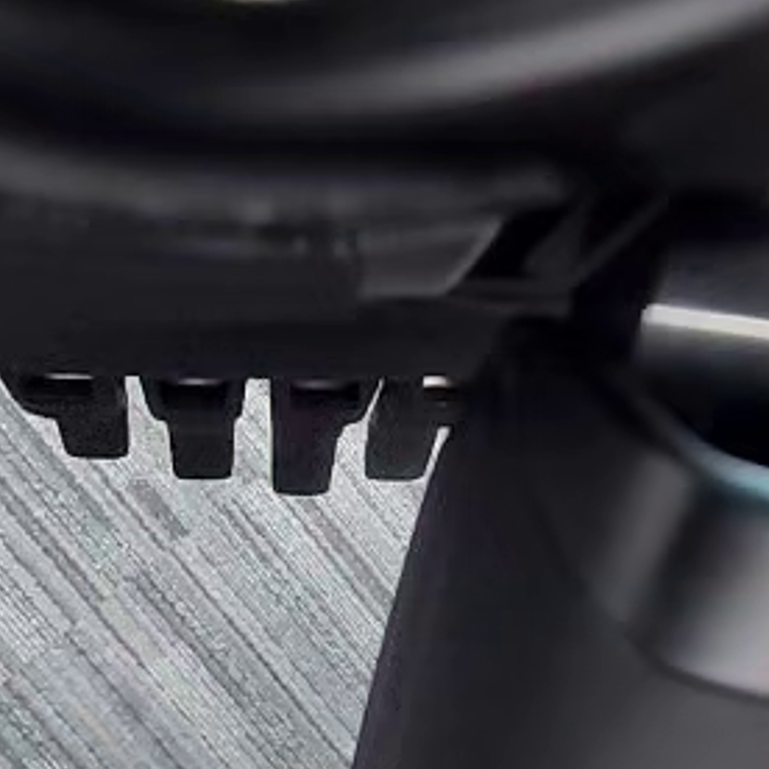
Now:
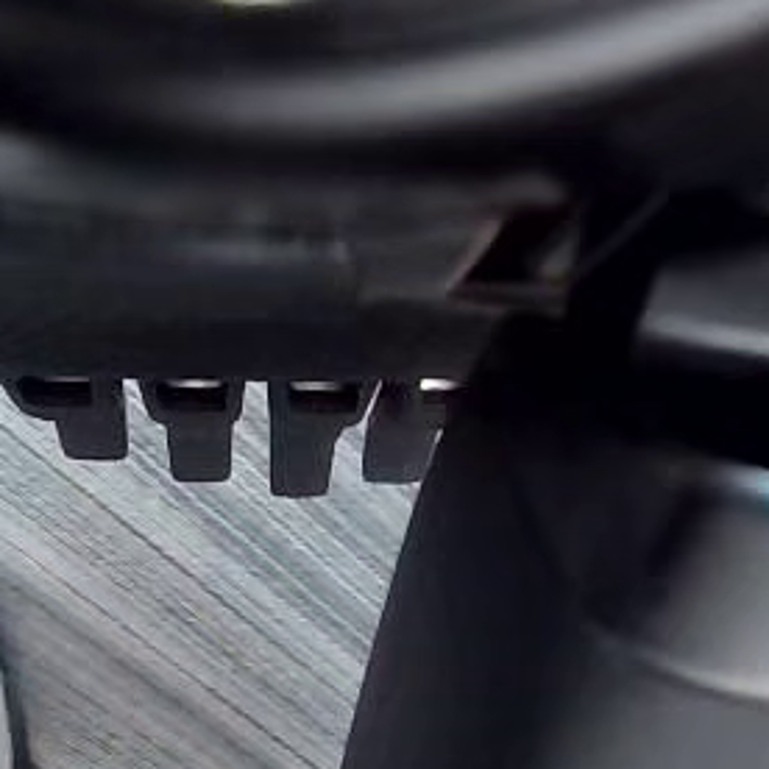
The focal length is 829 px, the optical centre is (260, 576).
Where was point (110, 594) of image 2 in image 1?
out of view
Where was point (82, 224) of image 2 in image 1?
on the gripper
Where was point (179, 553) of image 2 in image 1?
out of view
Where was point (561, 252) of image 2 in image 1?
on the gripper
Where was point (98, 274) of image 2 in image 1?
on the gripper
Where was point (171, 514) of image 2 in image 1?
out of view
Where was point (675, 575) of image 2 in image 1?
on the gripper
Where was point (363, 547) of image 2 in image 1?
out of view
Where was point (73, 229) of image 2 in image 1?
on the gripper
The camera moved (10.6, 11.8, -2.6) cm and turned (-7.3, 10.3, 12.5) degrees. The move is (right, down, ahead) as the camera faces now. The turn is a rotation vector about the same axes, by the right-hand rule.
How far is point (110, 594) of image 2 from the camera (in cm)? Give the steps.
Match in image 1: out of view, so can't triangulate
Estimated depth ≈ 62.0 cm
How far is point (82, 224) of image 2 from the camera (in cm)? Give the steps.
Match in image 1: it moves with the camera, so can't triangulate
Estimated depth ≈ 4.8 cm
